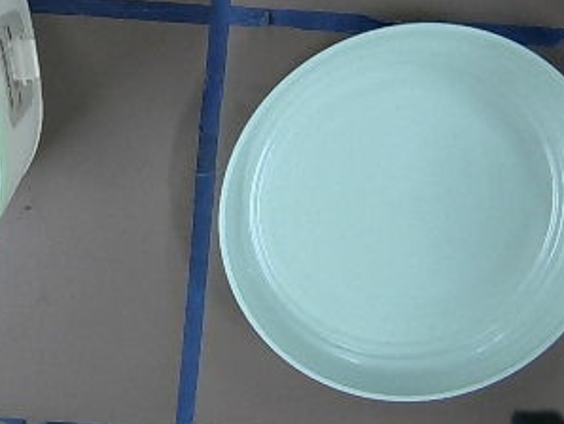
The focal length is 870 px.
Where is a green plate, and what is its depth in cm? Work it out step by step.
Position in the image: (419, 201)
Opposite edges: (417, 25), (417, 400)
Apparent size = 400 - 25 = 375 px
True size ~ 20.3 cm
Depth = focal length * true size / apparent size = 870 * 20.3 / 375 = 47.1 cm
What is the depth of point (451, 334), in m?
0.47
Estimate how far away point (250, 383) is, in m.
0.49
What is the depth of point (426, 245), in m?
0.47
